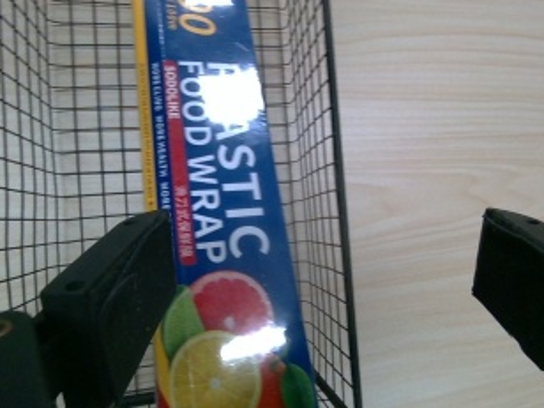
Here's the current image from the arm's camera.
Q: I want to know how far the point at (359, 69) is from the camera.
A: 26 centimeters
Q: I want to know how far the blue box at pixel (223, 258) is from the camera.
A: 13 centimeters
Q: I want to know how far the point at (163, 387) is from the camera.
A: 12 centimeters
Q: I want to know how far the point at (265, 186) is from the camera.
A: 14 centimeters
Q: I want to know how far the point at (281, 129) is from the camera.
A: 25 centimeters
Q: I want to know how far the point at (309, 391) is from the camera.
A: 12 centimeters
